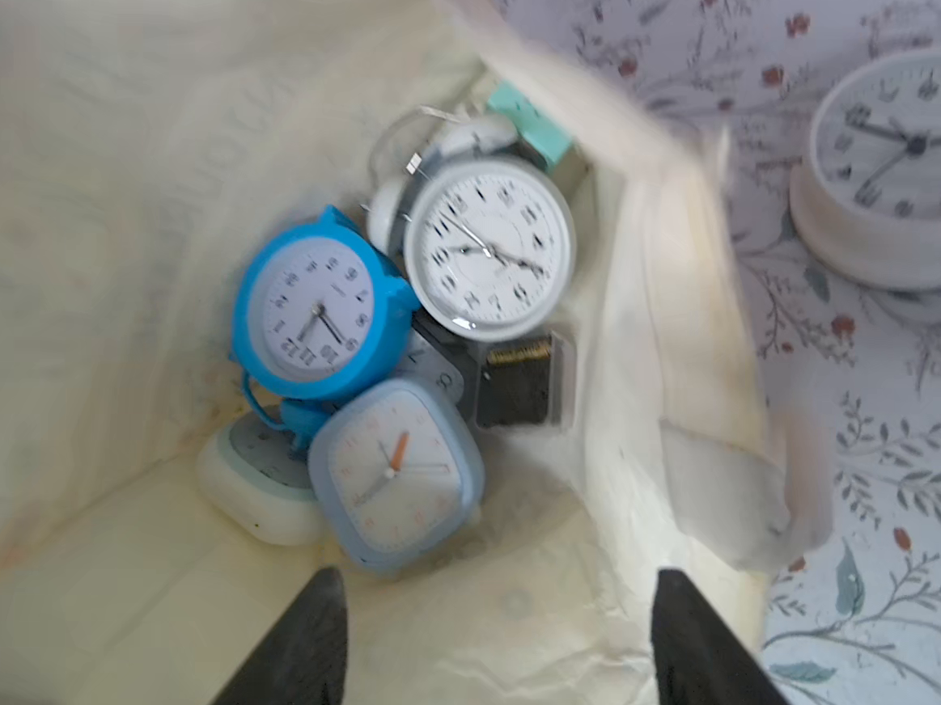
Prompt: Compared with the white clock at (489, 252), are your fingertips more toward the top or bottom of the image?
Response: bottom

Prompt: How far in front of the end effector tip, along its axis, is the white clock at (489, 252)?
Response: 6.5 in

